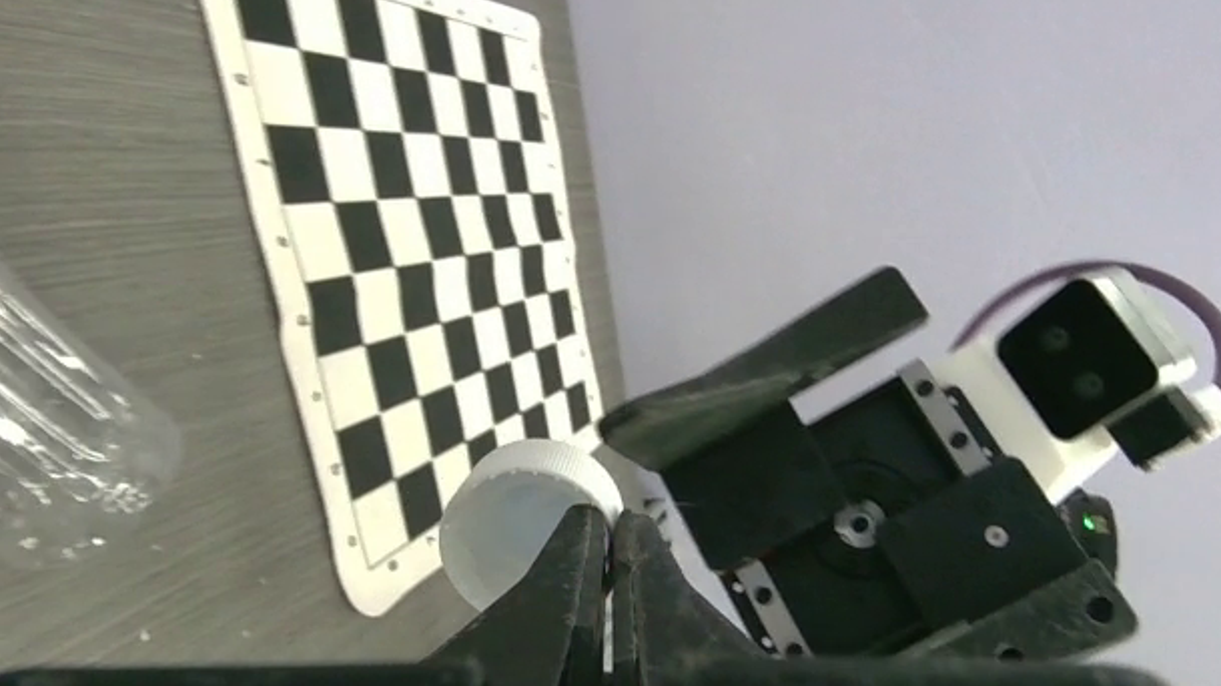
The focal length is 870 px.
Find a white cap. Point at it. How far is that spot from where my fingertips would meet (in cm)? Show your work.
Where the fingertips would meet: at (598, 522), depth: about 14.9 cm
White cap: at (532, 478), depth: about 14.6 cm
Ahead = object depth - fingertip depth = 14.6 - 14.9 = -0.3 cm
Right of the fingertips: about -1.1 cm
Down from the fingertips: about -0.8 cm
Straight-line distance = sqrt(ahead^2 + right^2 + down^2) = sqrt((-0.3)^2 + (-1.1)^2 + (-0.8)^2) = 1.4 cm
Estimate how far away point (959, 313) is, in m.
0.70
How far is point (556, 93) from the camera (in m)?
0.70
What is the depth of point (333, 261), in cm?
43.7
